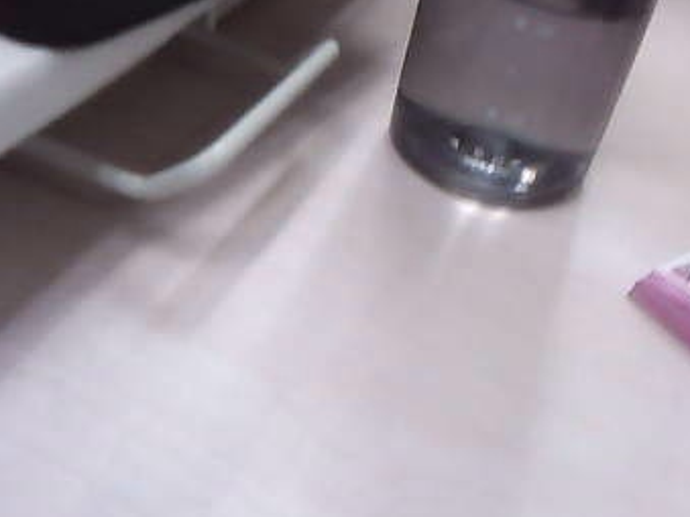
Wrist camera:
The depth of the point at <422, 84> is 12 inches.
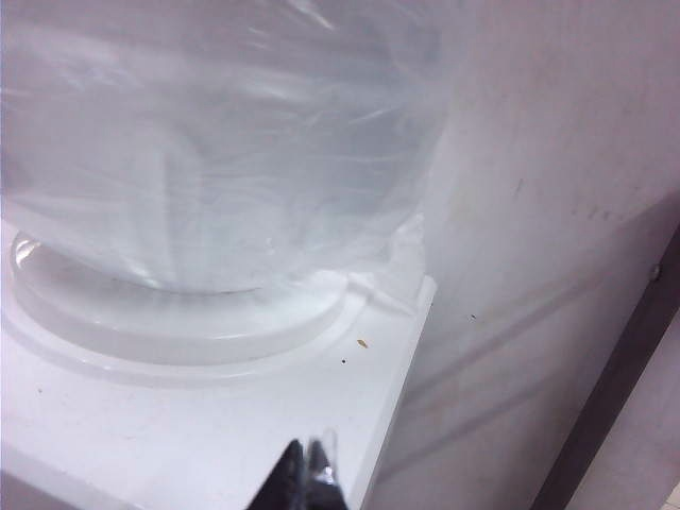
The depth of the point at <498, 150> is 15 inches.
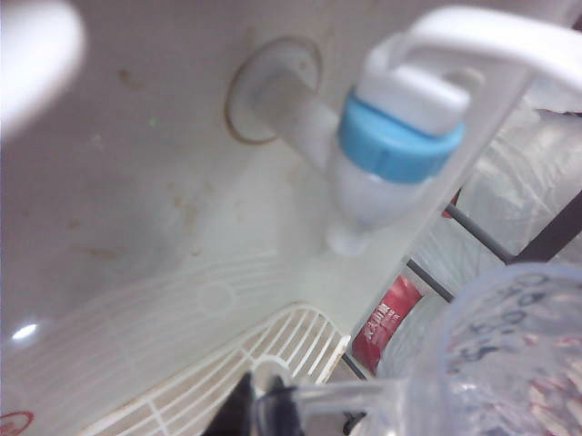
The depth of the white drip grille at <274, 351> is 10 inches.
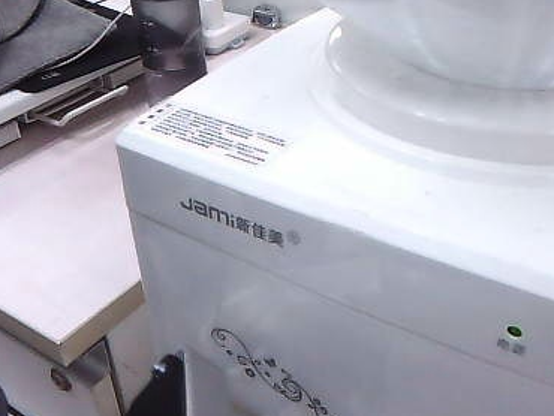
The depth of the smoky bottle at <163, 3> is 27 inches.
